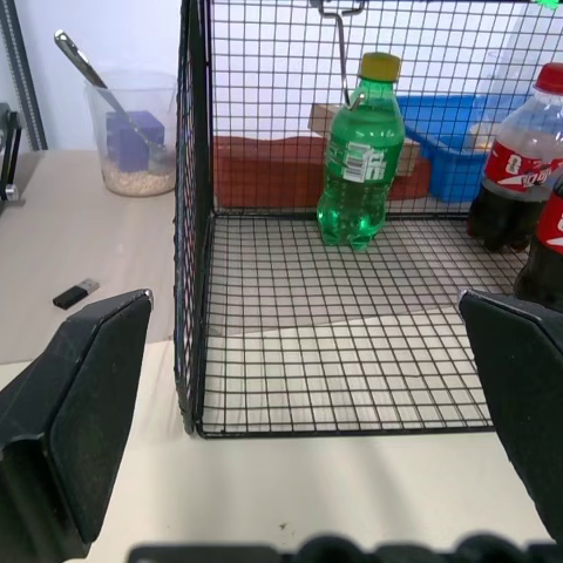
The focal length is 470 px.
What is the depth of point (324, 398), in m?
0.28
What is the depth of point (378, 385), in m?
0.29
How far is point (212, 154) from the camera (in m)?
0.44
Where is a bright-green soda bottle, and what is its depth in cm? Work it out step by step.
Location: (367, 131)
Edge pixels: (344, 243), (384, 52)
Size in pixels = √((384 − 344)² + (243 − 52)²) = 195 px
Physical size ≈ 15.7 cm
Depth = focal length × physical size ÷ size in pixels = 470 × 15.7 ÷ 195 = 37.8 cm
